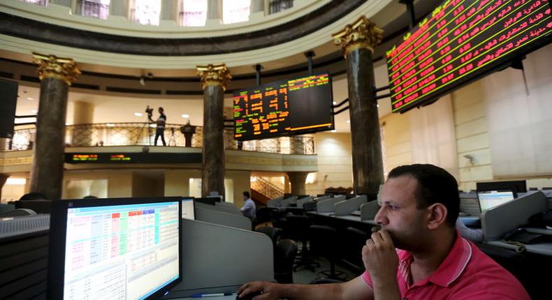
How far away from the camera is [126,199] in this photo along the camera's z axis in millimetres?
1007

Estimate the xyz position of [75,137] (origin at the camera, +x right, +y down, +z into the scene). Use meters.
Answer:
(-7.61, -0.46, 10.79)

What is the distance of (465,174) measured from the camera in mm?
7059

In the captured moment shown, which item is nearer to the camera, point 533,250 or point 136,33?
point 533,250

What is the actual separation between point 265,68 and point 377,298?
7869 millimetres

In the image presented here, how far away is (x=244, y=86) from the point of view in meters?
10.4

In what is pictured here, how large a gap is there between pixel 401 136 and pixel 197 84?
26.6 feet

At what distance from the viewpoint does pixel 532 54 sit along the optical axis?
526 cm

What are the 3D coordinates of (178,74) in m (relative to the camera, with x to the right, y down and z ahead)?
(-2.95, -2.30, 8.62)

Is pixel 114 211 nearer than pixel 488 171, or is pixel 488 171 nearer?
pixel 114 211

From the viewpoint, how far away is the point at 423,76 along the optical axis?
452cm

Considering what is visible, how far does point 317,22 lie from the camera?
6992 mm

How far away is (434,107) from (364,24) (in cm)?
362

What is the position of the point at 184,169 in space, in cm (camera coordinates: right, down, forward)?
(-334, 70, 1043)

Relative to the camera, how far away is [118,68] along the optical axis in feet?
26.8

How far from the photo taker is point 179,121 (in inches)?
567

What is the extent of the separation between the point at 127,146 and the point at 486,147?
32.9ft

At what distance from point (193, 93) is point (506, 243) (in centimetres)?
1027

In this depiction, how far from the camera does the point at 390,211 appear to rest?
97 cm

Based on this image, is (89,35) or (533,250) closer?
(533,250)

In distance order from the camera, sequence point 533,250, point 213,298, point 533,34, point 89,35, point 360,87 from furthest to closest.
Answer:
point 89,35 → point 360,87 → point 533,34 → point 533,250 → point 213,298

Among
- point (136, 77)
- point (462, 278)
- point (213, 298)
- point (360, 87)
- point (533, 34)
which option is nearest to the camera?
point (462, 278)

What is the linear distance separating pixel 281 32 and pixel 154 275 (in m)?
7.48
